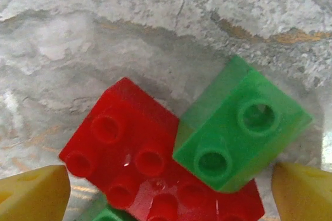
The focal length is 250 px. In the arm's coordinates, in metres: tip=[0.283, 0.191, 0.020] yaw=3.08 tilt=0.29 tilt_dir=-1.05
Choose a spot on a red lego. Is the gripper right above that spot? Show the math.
Red lego: pixel (142, 168)
Going straight down, the gripper lands at: (171, 176)
Offset right in the image: about -0.005 m
Offset up in the image: about 0.014 m
Image right, in the arm's axes = (cos(yaw), sin(yaw)) = (cos(3.08), sin(3.08)) = (-0.998, 0.062)
Image up, in the arm's axes = (-sin(yaw), cos(yaw)) = (-0.062, -0.998)
Move = offset right * image right + offset up * image up = -0.005 * (-0.998, 0.062) + 0.014 * (-0.062, -0.998) = (0.004, -0.014) m
Target = tip + move = (0.283, 0.191) + (0.004, -0.014) = (0.287, 0.177) m
Length of the move = sqrt(0.004^2 + (-0.014)^2) = 0.015 m
Lined up (within 0.02 m)? 0.015 < 0.02, so yes
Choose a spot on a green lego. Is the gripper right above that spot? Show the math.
Green lego: pixel (241, 133)
Going straight down, the gripper lands at: (171, 176)
Offset right in the image: about 0.022 m
Offset up in the image: about 0.027 m
Image right, in the arm's axes = (cos(yaw), sin(yaw)) = (cos(3.08), sin(3.08)) = (-0.998, 0.062)
Image up, in the arm's axes = (-sin(yaw), cos(yaw)) = (-0.062, -0.998)
Move = offset right * image right + offset up * image up = 0.022 * (-0.998, 0.062) + 0.027 * (-0.062, -0.998) = (-0.024, -0.026) m
Target = tip + move = (0.283, 0.191) + (-0.024, -0.026) = (0.259, 0.165) m
Length of the move = sqrt((-0.024)^2 + (-0.026)^2) = 0.035 m
Lined up (within 0.02 m)? 0.035 >= 0.02, so no
